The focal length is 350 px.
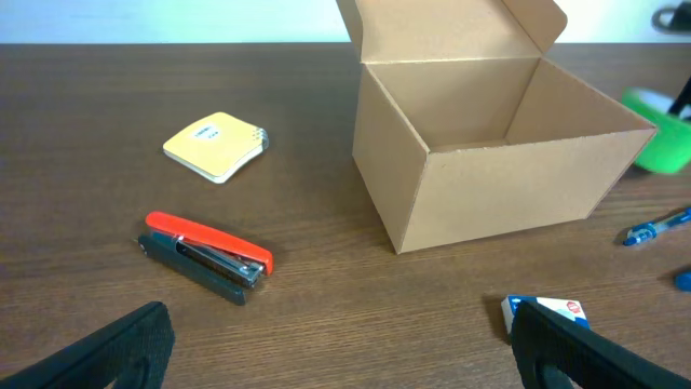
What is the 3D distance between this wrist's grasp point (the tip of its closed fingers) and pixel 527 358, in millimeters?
48

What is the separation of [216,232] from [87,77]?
1.162 feet

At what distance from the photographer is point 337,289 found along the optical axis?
0.847 ft

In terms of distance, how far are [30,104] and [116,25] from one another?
18.9 centimetres

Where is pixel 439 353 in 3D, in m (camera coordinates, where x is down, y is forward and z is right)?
(0.104, 0.229, 0.062)

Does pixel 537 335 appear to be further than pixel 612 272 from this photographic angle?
No

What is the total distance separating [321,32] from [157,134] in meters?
0.330

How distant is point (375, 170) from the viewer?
0.305 metres

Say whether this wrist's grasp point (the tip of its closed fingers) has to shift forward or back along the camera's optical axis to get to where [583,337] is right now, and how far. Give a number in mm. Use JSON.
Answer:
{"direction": "back", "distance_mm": 25}

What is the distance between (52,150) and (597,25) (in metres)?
0.876

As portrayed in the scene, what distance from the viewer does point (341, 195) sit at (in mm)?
329

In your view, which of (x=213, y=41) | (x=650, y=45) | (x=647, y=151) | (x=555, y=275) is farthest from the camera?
(x=650, y=45)

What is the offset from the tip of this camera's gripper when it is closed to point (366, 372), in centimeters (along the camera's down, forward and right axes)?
(7.7, 12.3, 1.4)

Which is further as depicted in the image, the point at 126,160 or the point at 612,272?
the point at 126,160

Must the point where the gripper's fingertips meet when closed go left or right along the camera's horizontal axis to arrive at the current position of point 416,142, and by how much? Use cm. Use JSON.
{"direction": "right", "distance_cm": 4.5}

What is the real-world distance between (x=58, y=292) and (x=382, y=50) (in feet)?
1.038

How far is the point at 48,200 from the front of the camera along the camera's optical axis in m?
0.297

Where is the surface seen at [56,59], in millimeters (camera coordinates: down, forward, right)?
(-186, 476, -397)

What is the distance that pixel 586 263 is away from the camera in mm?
292

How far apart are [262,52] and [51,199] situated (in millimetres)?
352

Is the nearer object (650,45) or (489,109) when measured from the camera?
(489,109)

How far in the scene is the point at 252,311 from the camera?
0.788 ft

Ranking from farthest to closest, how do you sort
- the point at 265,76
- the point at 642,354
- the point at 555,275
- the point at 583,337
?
the point at 265,76, the point at 555,275, the point at 642,354, the point at 583,337

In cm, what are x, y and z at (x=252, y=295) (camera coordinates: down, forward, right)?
(7.1, 24.9, -6.7)

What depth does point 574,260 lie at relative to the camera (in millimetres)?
293

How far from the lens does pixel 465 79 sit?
0.344 m

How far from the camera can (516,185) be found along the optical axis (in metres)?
0.260
